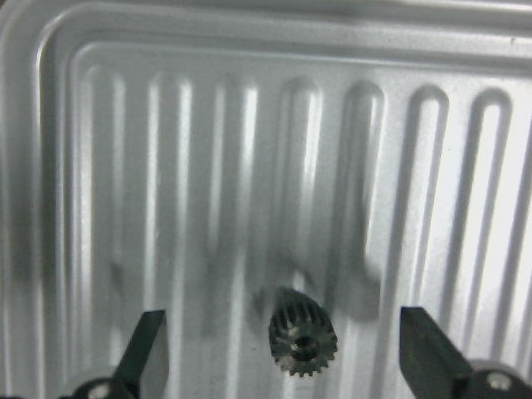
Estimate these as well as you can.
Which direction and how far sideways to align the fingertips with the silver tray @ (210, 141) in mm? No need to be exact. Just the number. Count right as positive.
-23

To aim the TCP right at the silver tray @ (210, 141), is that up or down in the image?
up

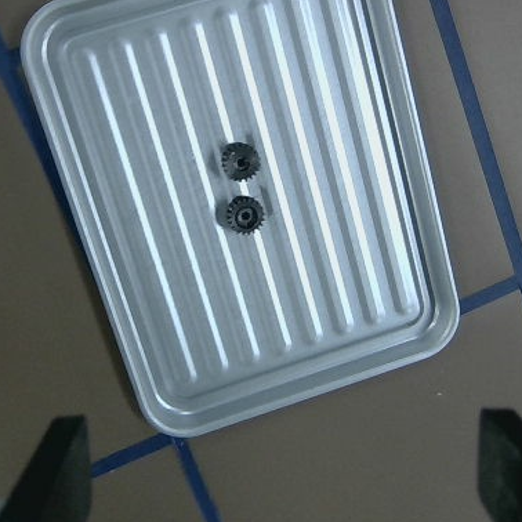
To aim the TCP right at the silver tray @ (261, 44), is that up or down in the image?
up

